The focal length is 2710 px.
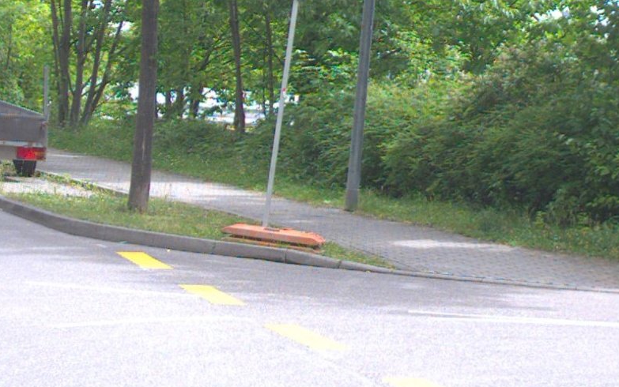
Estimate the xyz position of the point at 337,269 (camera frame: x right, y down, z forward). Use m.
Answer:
(0.23, 0.63, 22.66)

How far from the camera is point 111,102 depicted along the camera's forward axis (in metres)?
46.4

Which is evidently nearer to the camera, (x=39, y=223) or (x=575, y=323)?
(x=575, y=323)

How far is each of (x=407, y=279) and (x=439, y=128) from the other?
885cm

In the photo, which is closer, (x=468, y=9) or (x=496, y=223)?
(x=496, y=223)

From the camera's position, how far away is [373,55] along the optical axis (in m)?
32.7

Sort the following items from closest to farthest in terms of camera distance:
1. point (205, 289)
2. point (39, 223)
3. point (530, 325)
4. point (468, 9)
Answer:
point (530, 325)
point (205, 289)
point (39, 223)
point (468, 9)

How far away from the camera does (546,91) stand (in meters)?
29.6

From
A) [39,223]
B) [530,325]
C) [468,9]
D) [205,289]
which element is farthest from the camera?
[468,9]

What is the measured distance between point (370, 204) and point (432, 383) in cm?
1523

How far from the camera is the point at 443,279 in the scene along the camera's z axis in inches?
880

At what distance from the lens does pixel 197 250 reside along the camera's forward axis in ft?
78.0

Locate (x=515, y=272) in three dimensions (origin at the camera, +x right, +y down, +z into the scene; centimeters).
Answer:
(176, 67, 2317)

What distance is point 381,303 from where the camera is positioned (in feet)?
64.6

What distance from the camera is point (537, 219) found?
27.0 meters

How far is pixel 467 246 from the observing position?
25194 mm

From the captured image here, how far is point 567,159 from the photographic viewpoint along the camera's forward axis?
1053 inches

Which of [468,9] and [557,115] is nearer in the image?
[557,115]

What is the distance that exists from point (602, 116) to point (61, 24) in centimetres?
2284

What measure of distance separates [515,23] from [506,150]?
6030 mm

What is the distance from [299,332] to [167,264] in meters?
5.30

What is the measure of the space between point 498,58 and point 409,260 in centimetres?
1257

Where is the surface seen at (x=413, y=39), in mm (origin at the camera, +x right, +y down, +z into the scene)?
(1361, -1991, 35378)
